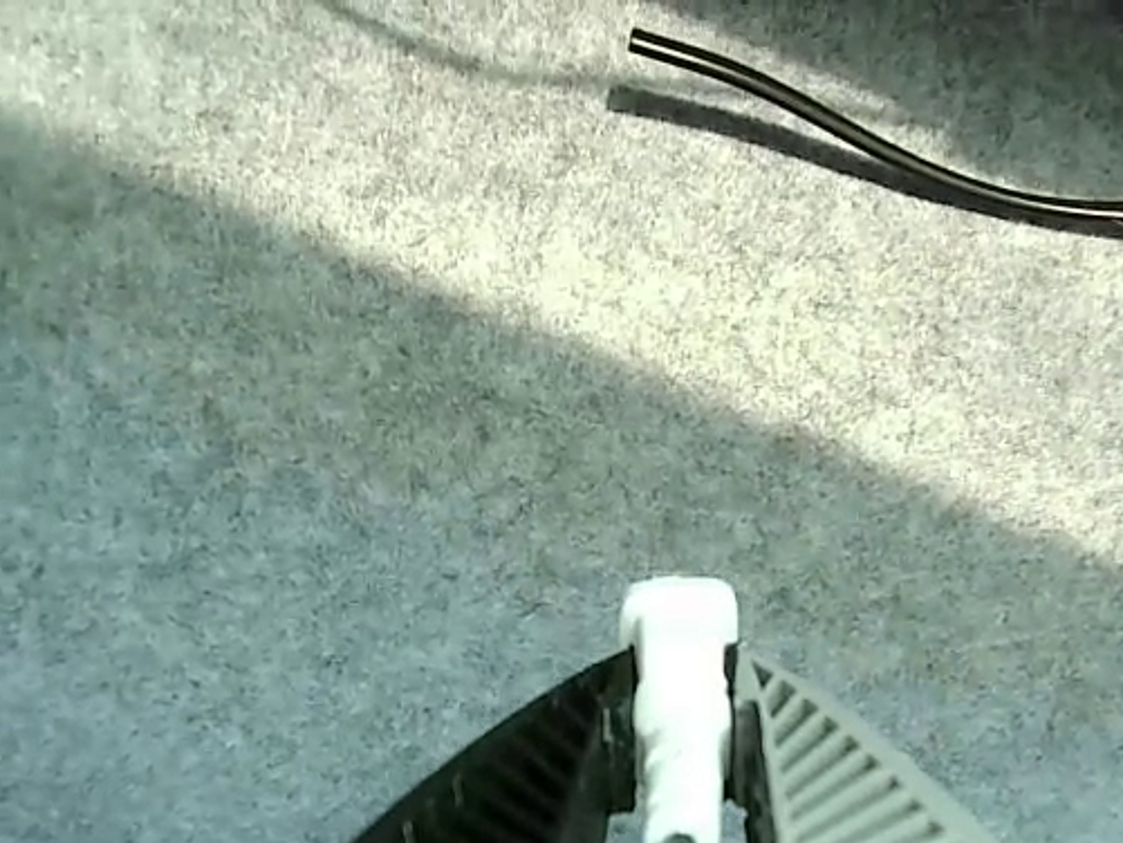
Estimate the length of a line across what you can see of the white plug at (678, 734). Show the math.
Real size ~ 1.1 cm
Endpoints: (635, 734), (729, 734)
Size in the image = 729 - 635 = 94 px
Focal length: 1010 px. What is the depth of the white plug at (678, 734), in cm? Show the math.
Distance = focal length * real size / size in the image = 1010 * 1.1 / 94 = 11.8 cm
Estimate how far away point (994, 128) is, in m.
0.197
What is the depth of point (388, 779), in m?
0.188
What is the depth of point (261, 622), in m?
0.185
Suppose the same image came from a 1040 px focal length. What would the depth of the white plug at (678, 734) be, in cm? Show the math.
Distance = focal length * real size / size in the image = 1040 * 1.1 / 94 = 12.2 cm
